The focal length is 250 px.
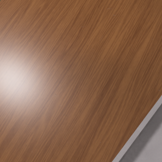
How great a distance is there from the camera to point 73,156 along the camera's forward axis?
12.68 inches

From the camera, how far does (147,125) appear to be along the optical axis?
1.014ft

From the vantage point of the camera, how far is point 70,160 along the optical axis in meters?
0.321

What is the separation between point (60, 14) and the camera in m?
0.433

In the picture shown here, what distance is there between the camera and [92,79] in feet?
1.188

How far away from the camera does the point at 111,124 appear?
0.326 meters

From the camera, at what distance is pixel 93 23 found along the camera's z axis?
0.407 m

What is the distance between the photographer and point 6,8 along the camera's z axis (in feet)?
1.549

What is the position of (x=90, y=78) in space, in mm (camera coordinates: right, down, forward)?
(14, -3, 364)

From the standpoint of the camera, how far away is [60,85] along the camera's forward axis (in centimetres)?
37.2
